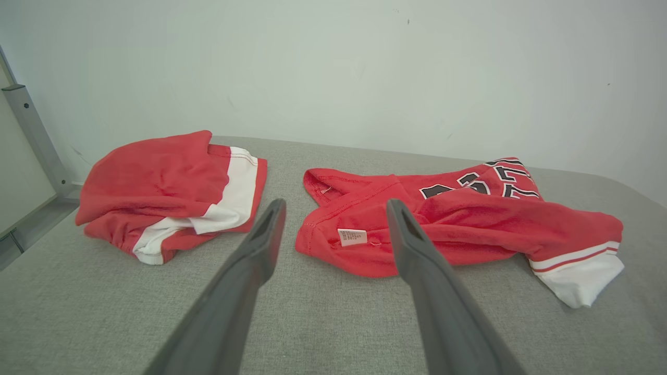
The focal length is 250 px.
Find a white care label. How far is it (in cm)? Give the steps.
Pixel: (353, 236)
Edge pixels: (340, 237), (366, 233)
Size in the image = √((366 − 340)² + (237 − 233)²) = 26 px
Physical size ≈ 2.4 cm
Distance from the camera = focal length × physical size ÷ size in the image = 250 × 2.4 ÷ 26 = 23.1 cm
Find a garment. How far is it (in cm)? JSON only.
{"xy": [172, 189], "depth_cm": 24.8}
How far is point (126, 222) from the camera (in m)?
0.214
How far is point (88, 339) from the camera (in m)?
0.177
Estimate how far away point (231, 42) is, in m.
0.551
